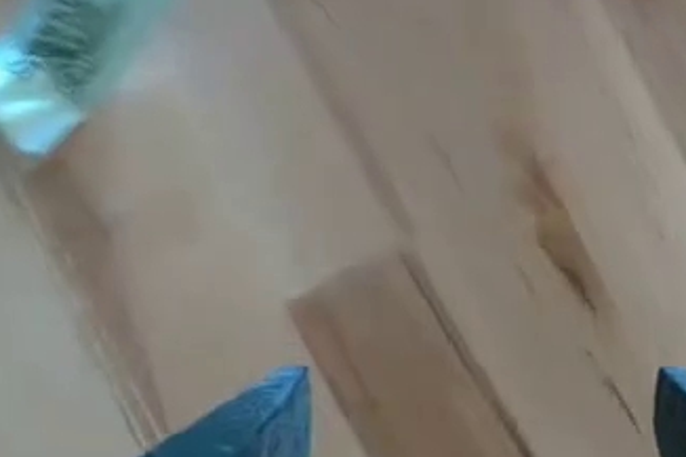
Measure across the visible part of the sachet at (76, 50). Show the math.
Physical span ≈ 3.0 cm
Opposite edges: (25, 7), (115, 84)
Apparent span = √((115 - 25)² + (84 - 7)²) = 118 px
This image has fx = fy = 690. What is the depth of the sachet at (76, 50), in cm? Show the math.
Distance = focal length · physical span / apparent span = 690 · 3.0 / 118 = 17.5 cm
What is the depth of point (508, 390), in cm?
20.1
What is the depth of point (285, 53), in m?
0.194
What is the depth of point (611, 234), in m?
0.211
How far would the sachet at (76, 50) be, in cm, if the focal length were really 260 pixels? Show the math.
Distance = focal length · physical span / apparent span = 260 · 3.0 / 118 = 6.6 cm
